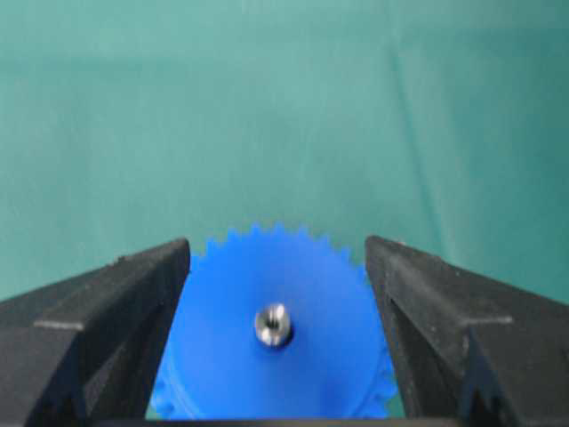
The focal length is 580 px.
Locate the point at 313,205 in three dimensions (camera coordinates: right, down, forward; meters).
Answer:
(0.014, -0.007, 0.255)

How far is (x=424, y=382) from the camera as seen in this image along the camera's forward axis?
12.4cm

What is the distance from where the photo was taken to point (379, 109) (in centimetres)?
27.7

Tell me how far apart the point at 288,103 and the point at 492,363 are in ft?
0.702

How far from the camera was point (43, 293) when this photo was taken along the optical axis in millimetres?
97

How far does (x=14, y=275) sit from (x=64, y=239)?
2.4cm

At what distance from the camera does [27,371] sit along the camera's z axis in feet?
0.243

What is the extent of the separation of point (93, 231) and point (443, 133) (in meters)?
0.165

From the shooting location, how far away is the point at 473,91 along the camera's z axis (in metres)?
0.284

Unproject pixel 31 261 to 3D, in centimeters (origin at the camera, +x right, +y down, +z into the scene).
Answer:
(-10.3, 1.6, 23.8)

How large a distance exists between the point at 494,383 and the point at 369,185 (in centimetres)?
19.0

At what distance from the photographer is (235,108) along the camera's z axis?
10.77 inches

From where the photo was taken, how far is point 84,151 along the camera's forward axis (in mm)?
260

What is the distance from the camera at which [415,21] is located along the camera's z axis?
29.9 cm

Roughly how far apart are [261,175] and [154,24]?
0.331 ft

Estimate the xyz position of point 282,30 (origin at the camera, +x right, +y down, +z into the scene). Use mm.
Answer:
(1, -97, 293)

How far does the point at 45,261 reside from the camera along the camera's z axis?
23.8 centimetres

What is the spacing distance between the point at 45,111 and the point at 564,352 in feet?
0.820
